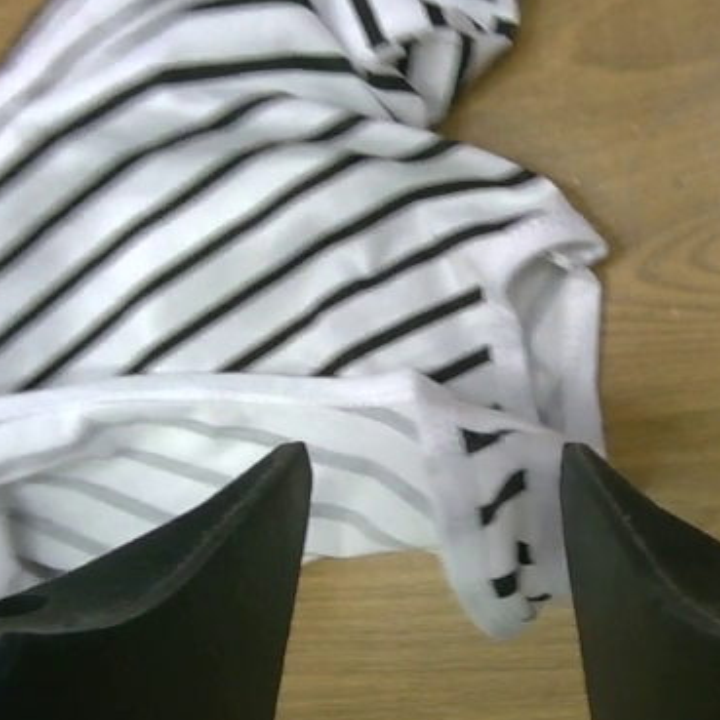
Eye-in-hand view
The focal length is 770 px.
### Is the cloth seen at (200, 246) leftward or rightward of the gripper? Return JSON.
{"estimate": "left"}

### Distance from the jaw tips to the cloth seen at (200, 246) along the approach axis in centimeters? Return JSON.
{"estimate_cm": 10.6}

